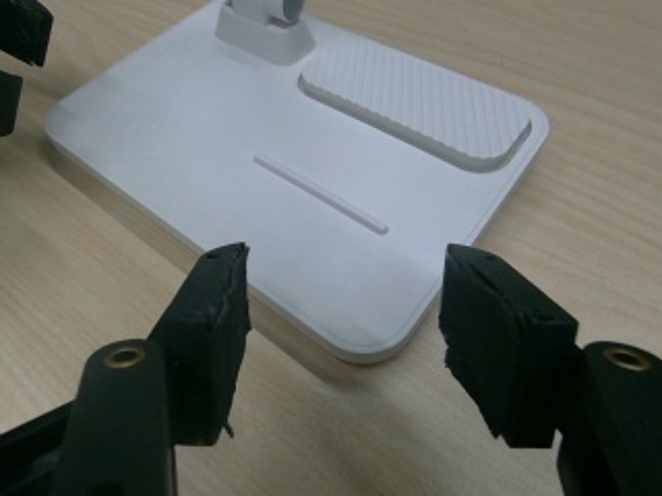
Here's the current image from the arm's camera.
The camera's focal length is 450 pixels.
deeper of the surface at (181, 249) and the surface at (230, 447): The surface at (181, 249)
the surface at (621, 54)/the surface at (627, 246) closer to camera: The surface at (627, 246)
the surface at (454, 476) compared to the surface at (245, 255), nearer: The surface at (245, 255)
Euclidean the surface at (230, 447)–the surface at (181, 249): 6.9 centimetres
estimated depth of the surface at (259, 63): 19.4 centimetres
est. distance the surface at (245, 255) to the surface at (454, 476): 8.0 centimetres
